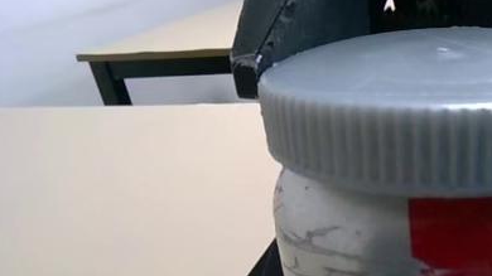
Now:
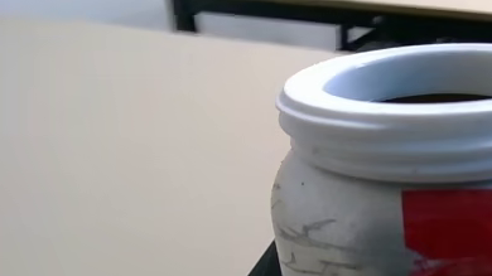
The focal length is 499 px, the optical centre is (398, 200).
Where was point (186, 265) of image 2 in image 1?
out of view
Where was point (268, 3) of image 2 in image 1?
[193, 59]
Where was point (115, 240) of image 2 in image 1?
out of view
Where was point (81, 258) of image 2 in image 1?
out of view
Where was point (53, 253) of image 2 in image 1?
out of view
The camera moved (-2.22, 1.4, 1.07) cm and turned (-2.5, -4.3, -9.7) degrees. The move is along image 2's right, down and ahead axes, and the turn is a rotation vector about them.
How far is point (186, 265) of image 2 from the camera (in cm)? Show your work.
Match in image 1: out of view, so can't triangulate
Depth by eye: about 29.6 cm
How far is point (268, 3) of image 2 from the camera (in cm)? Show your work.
Match in image 1: (193, 59)
Lens distortion: small
Corrected for the turn = (193, 59) rotated by (2.5, 4.3, 9.7) degrees = (261, 10)
Parallax in x = 261 - 268 = -7 px, too small to triangulate
Depth by eye: about 123.4 cm
